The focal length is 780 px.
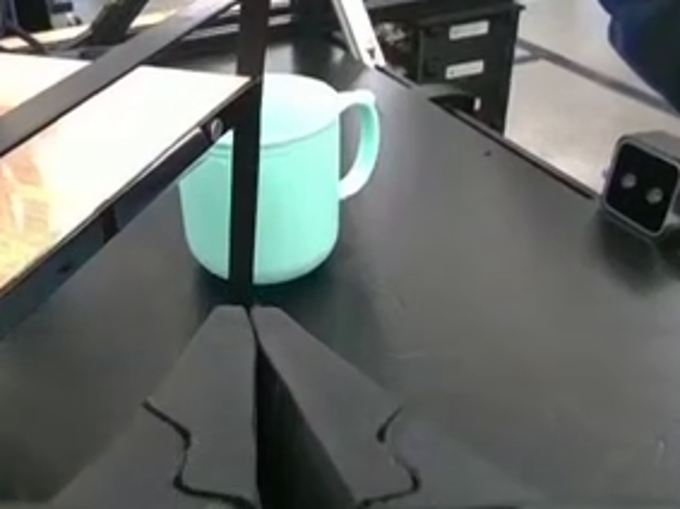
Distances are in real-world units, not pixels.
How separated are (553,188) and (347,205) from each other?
0.130 meters

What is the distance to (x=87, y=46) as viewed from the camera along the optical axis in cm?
74.2

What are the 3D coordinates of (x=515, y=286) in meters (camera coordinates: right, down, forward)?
(0.089, 0.016, 0.436)

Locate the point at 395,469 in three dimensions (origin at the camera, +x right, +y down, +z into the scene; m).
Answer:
(0.004, 0.017, 0.065)

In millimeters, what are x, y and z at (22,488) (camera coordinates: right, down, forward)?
(-132, 98, 310)

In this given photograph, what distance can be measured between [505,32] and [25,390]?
0.760 m

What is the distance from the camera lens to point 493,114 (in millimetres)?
1000

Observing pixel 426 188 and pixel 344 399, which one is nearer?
pixel 344 399

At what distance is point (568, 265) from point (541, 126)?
103.42 inches

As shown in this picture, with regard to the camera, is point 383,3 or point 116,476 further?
point 383,3

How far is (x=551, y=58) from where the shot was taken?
3614 millimetres

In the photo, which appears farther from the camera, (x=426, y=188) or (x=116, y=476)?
(x=426, y=188)

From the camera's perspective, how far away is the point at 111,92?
0.275 m

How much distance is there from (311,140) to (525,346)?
0.463 feet

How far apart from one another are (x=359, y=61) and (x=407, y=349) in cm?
41.2

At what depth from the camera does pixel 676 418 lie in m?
0.359

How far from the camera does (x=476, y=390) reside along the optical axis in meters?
0.370

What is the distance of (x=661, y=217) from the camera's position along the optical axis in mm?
460

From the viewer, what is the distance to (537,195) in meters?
0.518

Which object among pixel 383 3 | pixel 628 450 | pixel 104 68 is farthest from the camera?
pixel 383 3

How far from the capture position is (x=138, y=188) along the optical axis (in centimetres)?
21.7

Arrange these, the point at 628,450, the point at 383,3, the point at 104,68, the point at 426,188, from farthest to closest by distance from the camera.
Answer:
the point at 383,3
the point at 426,188
the point at 628,450
the point at 104,68

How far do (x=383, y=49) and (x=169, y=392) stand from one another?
2.833 feet
